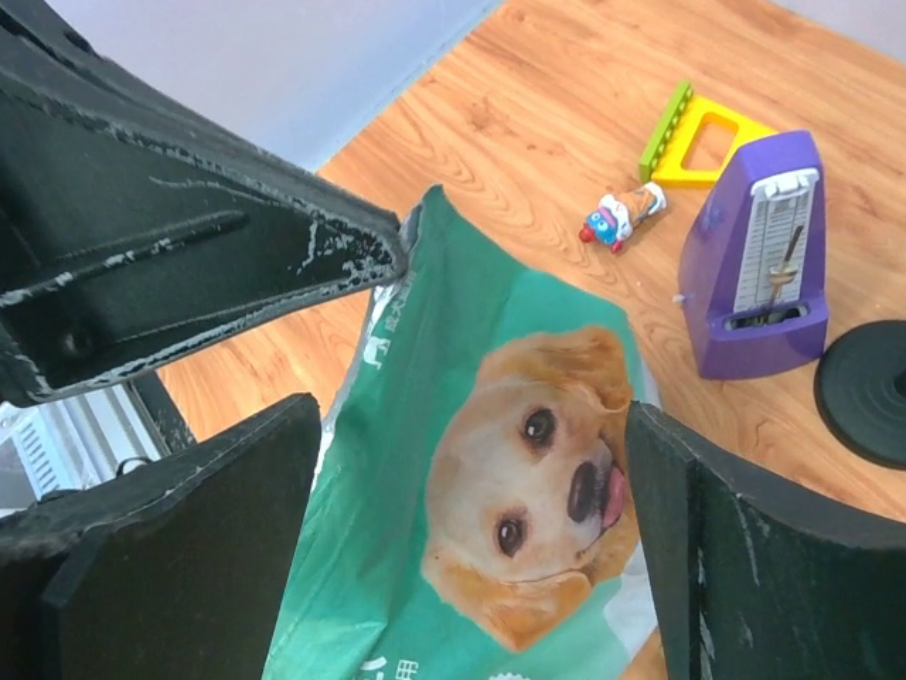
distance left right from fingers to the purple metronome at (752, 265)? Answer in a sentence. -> For the fingers to line up with the purple metronome at (752, 265), the hand should shift 165 millimetres right.
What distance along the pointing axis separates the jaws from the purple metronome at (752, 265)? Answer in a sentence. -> The along-axis distance from the fingertips to the purple metronome at (752, 265) works out to 192 millimetres.
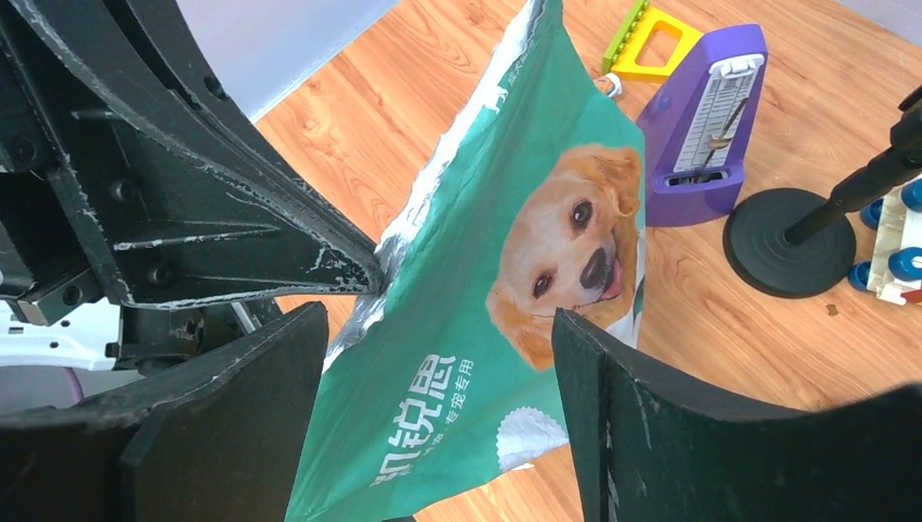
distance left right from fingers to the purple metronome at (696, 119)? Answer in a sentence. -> For the fingers to line up with the purple metronome at (696, 119), the hand should shift 193 millimetres right.
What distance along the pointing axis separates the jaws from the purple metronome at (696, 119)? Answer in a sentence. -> The along-axis distance from the fingertips to the purple metronome at (696, 119) works out to 235 millimetres.
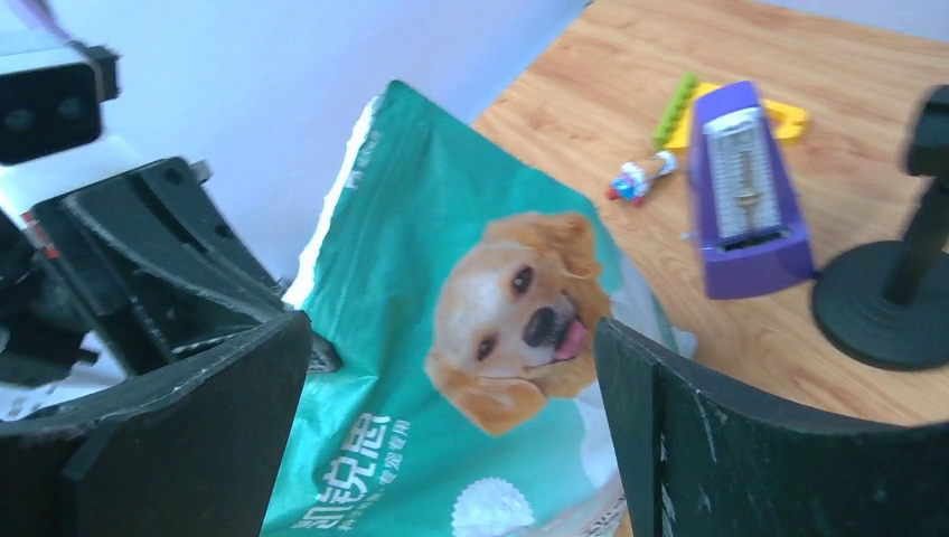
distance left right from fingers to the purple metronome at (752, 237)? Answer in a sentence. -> For the fingers to line up with the purple metronome at (752, 237), the hand should shift 246 millimetres right.
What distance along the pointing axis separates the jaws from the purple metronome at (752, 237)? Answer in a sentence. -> The along-axis distance from the fingertips to the purple metronome at (752, 237) works out to 197 millimetres.
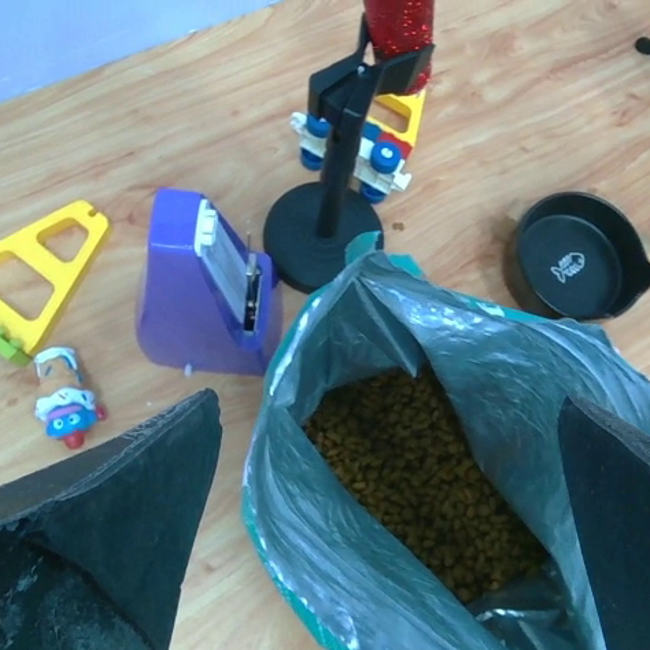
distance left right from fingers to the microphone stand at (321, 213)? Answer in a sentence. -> For the fingers to line up with the microphone stand at (321, 213), the hand should shift 60 millimetres left.
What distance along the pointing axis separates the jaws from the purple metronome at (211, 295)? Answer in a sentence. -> The along-axis distance from the fingertips to the purple metronome at (211, 295) works out to 167 millimetres.
